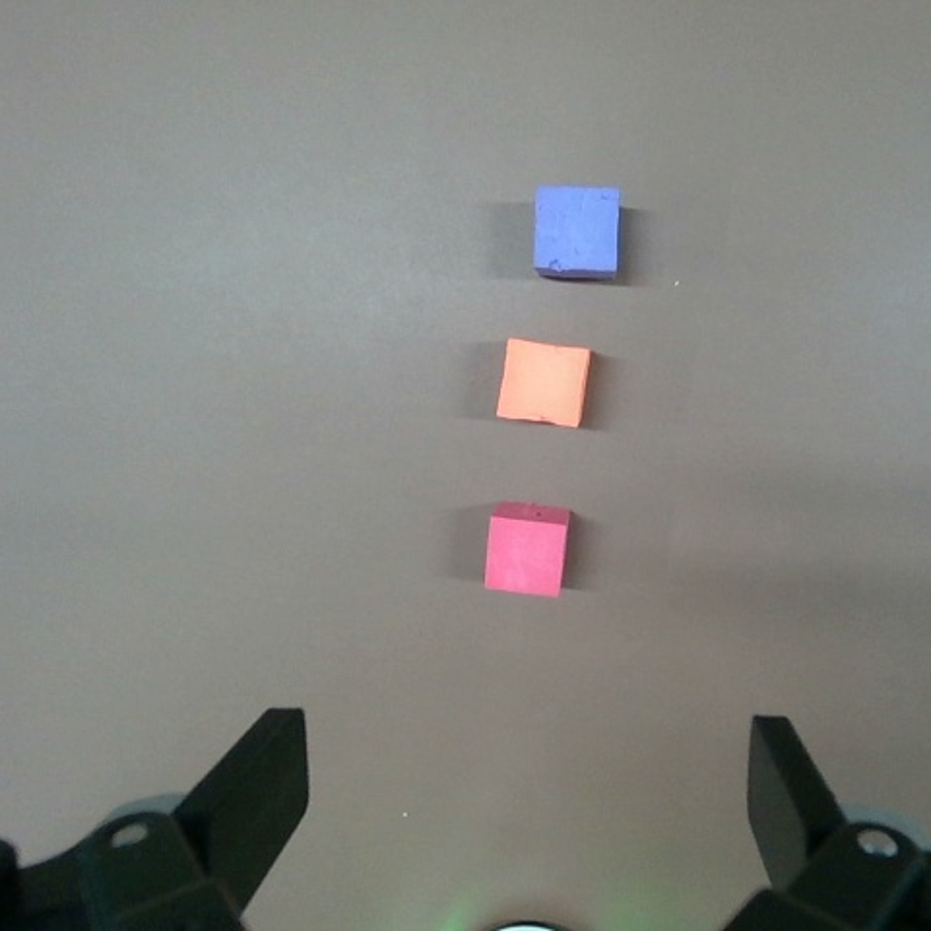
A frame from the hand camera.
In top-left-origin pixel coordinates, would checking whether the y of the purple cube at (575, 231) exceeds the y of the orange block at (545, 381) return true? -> no
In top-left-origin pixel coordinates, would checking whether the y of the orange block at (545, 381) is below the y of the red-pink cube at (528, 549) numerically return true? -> yes
